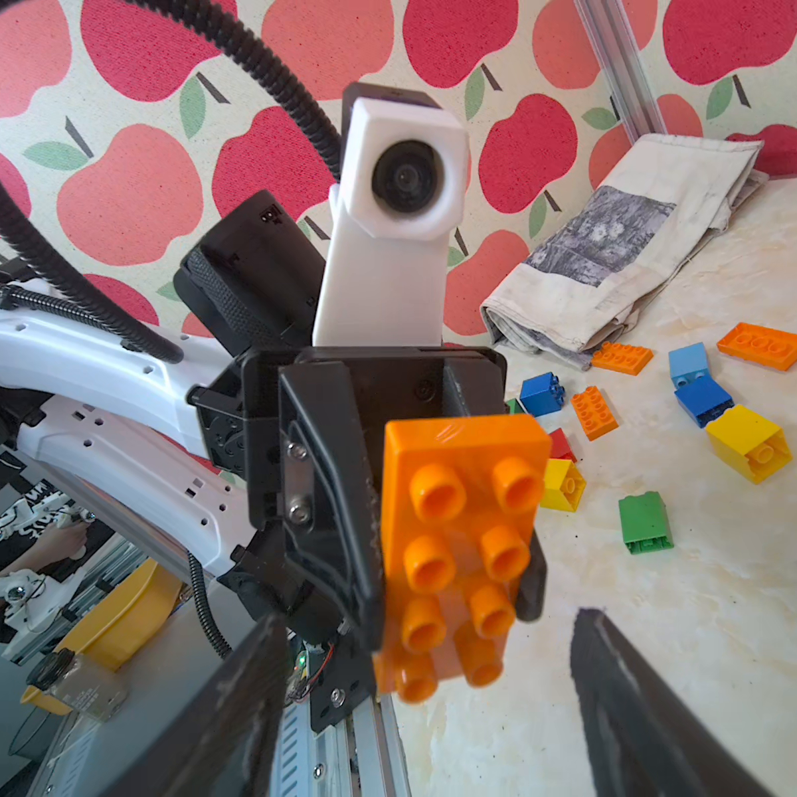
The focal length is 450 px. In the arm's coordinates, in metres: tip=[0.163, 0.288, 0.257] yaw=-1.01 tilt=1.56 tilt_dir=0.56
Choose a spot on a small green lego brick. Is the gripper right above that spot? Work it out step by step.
Small green lego brick: pixel (642, 510)
Where the gripper would land: (429, 639)
Error right in the image: about 0.059 m
Error up in the image: about 0.211 m
Image right, in the arm's axes = (cos(yaw), sin(yaw)) = (cos(-1.01), sin(-1.01)) = (0.532, -0.847)
Image up, in the arm's axes = (-sin(yaw), cos(yaw)) = (0.847, 0.532)
Move = error right * image right + error up * image up = 0.059 * (0.532, -0.847) + 0.211 * (0.847, 0.532) = (0.210, 0.062) m
Goal = tip + move = (0.163, 0.288) + (0.210, 0.062) = (0.373, 0.350) m
Distance to move = sqrt(0.210^2 + 0.062^2) = 0.219 m
Lined up (within 0.02 m)? 0.219 >= 0.02, so no
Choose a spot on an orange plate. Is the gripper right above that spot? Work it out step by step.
Orange plate: pixel (770, 347)
Where the gripper would land: (429, 639)
Error right in the image: about 0.220 m
Error up in the image: about 0.305 m
Image right, in the arm's axes = (cos(yaw), sin(yaw)) = (cos(-1.01), sin(-1.01)) = (0.532, -0.847)
Image up, in the arm's axes = (-sin(yaw), cos(yaw)) = (0.847, 0.532)
Move = error right * image right + error up * image up = 0.220 * (0.532, -0.847) + 0.305 * (0.847, 0.532) = (0.375, -0.024) m
Goal = tip + move = (0.163, 0.288) + (0.375, -0.024) = (0.538, 0.264) m
Distance to move = sqrt(0.375^2 + (-0.024)^2) = 0.376 m
Lined up (within 0.02 m)? 0.376 >= 0.02, so no
